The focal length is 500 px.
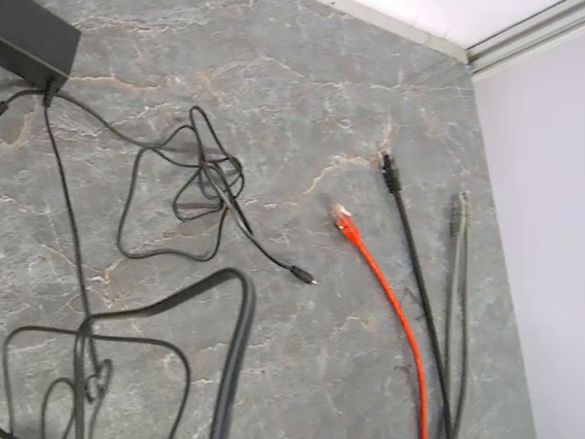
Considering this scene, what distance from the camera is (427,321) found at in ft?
1.856

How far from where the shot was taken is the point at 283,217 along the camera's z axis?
0.440 metres

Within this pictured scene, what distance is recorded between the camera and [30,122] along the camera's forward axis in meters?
0.290

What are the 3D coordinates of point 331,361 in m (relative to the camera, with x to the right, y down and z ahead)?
(0.030, 0.115, 0.447)

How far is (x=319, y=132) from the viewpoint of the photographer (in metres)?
0.500

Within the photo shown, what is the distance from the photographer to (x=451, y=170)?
674mm

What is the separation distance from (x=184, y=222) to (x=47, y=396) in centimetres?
14.8

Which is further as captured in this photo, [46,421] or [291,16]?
[291,16]

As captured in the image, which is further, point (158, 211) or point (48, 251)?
point (158, 211)

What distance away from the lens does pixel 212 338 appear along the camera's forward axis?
35.8cm

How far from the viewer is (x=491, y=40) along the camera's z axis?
0.808 metres

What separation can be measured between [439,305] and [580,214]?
10.86 inches

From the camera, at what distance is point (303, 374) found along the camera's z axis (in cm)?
41.9

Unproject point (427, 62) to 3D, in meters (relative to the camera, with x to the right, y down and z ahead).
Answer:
(0.154, -0.176, 0.687)

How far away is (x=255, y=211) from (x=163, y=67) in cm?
12.6

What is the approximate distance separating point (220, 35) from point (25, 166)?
20.9cm

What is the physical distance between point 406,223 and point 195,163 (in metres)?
0.268

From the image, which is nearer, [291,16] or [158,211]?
[158,211]

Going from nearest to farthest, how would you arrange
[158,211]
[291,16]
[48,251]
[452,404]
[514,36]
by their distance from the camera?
[48,251]
[158,211]
[291,16]
[452,404]
[514,36]

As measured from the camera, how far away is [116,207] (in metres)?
0.322

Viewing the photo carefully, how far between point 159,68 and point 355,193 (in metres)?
0.229

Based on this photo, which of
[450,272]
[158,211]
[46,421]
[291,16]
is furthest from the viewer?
[450,272]

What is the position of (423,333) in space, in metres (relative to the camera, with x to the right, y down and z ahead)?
(0.128, 0.112, 0.558)
